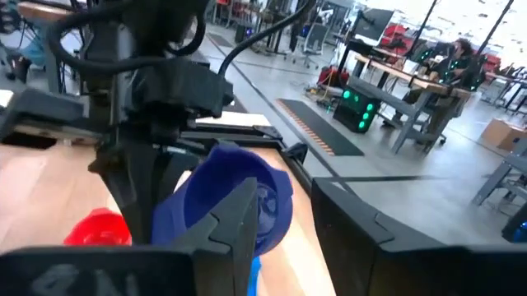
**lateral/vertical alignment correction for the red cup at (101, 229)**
Left 19.8cm; down 14.1cm

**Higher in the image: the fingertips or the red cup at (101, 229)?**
The fingertips

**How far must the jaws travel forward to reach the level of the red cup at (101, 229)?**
Roughly 15.6cm

